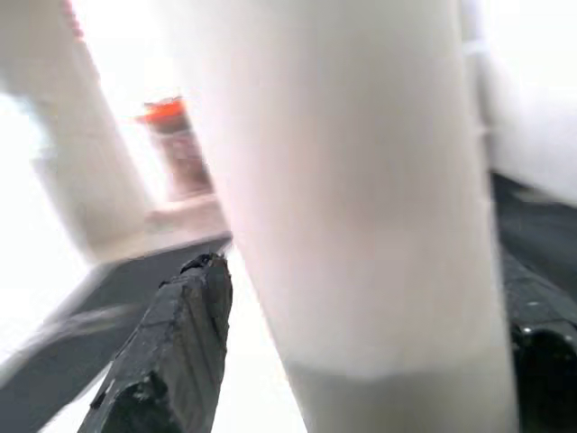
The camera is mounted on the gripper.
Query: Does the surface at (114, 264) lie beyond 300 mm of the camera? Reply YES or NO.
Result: YES.
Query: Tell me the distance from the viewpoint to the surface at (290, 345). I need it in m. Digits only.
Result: 0.061
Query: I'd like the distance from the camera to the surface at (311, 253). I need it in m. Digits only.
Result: 0.054
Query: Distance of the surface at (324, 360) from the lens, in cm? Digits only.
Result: 5.9
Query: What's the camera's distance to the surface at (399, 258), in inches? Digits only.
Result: 2.1
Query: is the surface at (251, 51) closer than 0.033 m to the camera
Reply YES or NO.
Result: NO.
